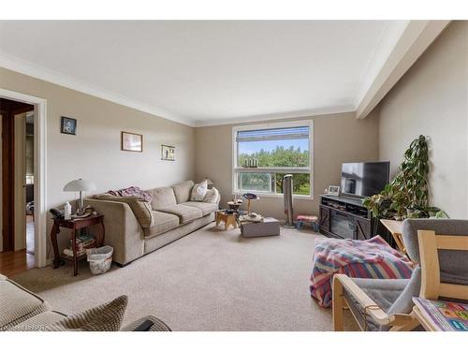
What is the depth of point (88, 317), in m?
0.621
